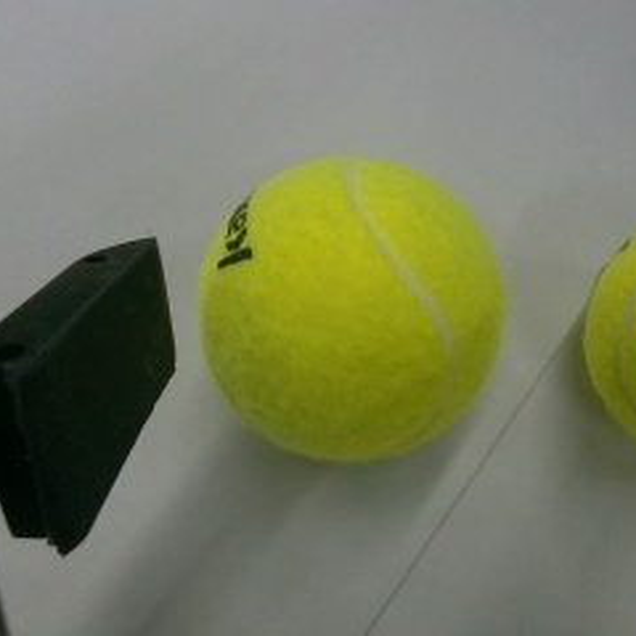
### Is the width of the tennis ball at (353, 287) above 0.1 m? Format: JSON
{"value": false}

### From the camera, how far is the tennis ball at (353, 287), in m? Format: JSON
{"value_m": 0.098}

